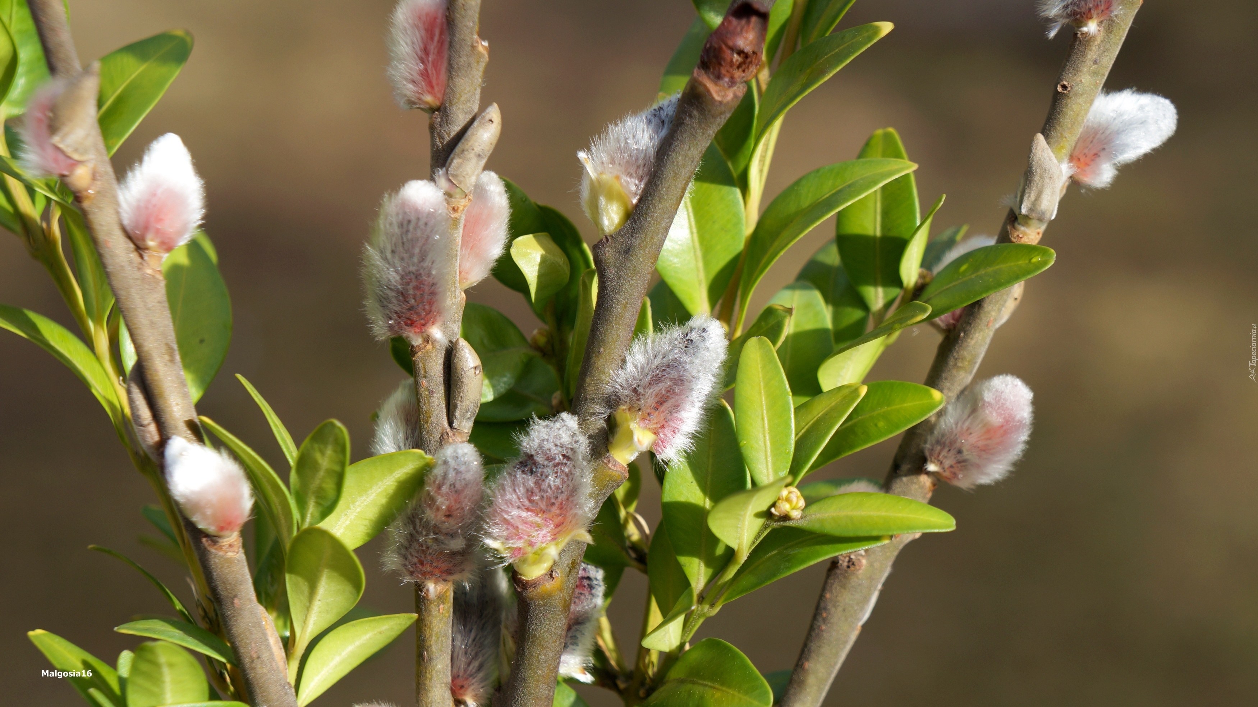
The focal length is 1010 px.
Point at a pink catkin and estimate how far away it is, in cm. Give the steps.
Location: (981, 433)
Opposite edges: (941, 478), (1024, 383)
Size in pixels = √((1024 − 941)² + (478 − 383)²) = 126 px
True size ≈ 1.7 cm
Depth = focal length × true size / size in pixels = 1010 × 1.7 / 126 = 13.6 cm
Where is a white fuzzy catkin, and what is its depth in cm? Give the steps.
Location: (409, 264)
Opposite edges: (403, 336), (417, 180)
Size in pixels = √((417 − 403)² + (336 − 180)²) = 157 px
True size ≈ 1.6 cm
Depth = focal length × true size / size in pixels = 1010 × 1.6 / 157 = 10.3 cm
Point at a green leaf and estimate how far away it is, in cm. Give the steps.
Location: (701, 496)
Opposite edges: (691, 584), (721, 400)
Size in pixels = √((721 − 691)² + (584 − 400)²) = 186 px
True size ≈ 2.3 cm
Depth = focal length × true size / size in pixels = 1010 × 2.3 / 186 = 12.5 cm
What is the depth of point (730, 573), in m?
0.124
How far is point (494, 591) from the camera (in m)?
0.131
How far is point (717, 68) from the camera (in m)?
0.099
